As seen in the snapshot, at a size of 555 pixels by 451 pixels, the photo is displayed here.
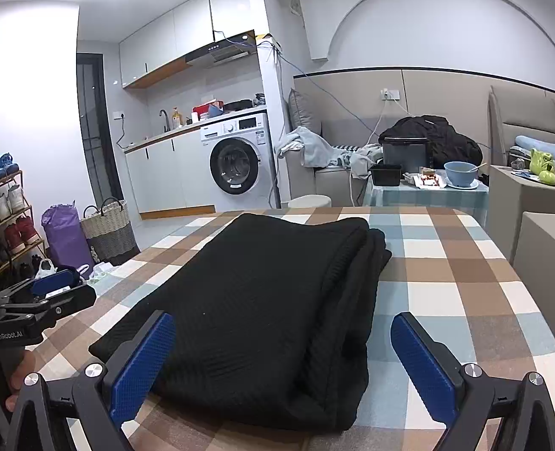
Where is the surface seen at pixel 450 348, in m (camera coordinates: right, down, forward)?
(0.158, 0.110, 0.179)

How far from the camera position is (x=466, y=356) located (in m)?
0.164

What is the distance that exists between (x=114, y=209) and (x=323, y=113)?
2.012m

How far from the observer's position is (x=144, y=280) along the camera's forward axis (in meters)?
0.404

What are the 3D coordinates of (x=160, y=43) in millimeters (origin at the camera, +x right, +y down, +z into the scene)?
(-1327, -2091, 2212)

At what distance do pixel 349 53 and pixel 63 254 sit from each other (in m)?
2.964

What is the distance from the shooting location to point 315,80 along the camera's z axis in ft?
7.719

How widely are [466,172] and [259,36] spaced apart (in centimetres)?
188.8

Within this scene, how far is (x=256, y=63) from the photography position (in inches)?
97.26

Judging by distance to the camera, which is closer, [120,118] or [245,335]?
[245,335]

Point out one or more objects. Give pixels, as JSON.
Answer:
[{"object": "sofa", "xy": [547, 238]}, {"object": "shoe rack", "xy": [18, 213]}]

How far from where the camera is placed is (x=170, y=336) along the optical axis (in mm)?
103

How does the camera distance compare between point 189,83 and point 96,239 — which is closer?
point 96,239

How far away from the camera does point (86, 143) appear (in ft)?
7.258

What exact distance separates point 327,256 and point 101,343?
0.278 metres

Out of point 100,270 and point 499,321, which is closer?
point 499,321

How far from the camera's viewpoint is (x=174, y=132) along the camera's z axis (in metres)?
2.435

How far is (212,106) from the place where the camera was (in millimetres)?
2276
